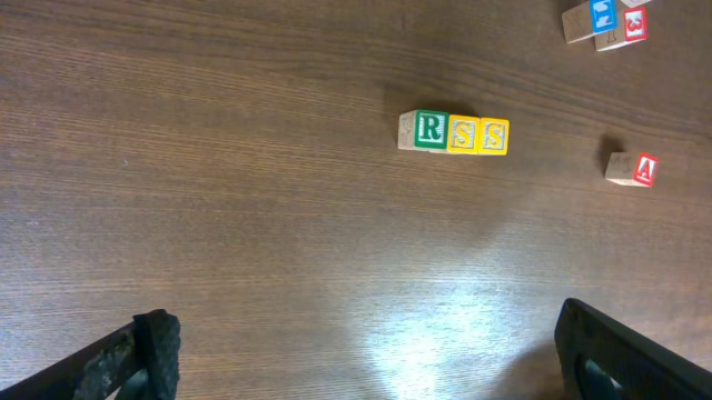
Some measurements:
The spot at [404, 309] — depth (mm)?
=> That's 334 millimetres.
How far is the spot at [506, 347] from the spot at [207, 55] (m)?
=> About 0.389 metres apart.
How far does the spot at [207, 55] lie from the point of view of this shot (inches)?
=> About 10.3 inches from the camera.
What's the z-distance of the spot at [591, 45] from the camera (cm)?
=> It's about 37.2 centimetres away.
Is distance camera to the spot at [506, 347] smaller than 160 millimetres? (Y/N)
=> N.
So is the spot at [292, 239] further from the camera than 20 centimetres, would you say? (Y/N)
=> Y.
